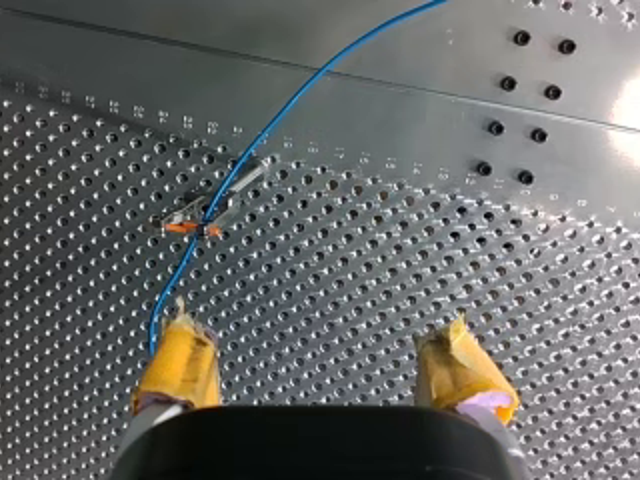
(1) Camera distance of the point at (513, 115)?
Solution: around 431 millimeters
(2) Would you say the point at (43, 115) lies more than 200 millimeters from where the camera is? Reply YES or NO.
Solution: YES
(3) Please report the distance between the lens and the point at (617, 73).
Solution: around 413 millimeters
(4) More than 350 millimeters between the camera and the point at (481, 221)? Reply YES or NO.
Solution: YES
